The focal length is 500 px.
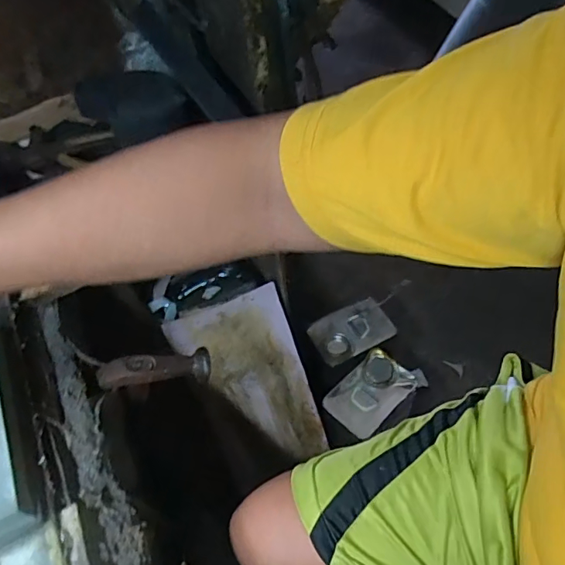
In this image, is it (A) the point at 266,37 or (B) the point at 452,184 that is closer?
(B) the point at 452,184

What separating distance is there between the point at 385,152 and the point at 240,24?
26.3cm

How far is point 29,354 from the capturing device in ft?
1.518

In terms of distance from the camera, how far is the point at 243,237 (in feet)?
1.072

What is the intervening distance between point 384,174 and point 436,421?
0.350 metres

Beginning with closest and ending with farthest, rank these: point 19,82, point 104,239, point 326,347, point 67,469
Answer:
point 104,239
point 67,469
point 19,82
point 326,347

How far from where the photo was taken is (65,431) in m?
0.423

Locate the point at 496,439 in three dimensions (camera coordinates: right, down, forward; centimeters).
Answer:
(20.2, 14.8, 45.4)

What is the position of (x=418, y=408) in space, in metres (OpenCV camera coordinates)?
(0.309, 0.286, 1.105)

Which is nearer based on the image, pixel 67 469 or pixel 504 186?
pixel 504 186

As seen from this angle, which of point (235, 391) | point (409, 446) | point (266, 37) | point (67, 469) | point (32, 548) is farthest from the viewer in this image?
point (235, 391)

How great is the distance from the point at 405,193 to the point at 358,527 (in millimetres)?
344

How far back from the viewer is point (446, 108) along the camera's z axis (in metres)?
0.232

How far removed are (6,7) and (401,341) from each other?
88.4 centimetres

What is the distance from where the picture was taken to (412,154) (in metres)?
0.241

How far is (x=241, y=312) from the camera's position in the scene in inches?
29.34

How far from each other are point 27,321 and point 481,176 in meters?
0.428

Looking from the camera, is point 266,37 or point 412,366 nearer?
point 266,37

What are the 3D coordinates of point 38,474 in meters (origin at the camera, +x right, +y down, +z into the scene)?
(-0.180, 0.142, 0.370)

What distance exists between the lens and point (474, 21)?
138.2 centimetres

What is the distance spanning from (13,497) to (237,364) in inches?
17.86

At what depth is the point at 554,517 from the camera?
1.156 ft

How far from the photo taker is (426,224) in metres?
0.260
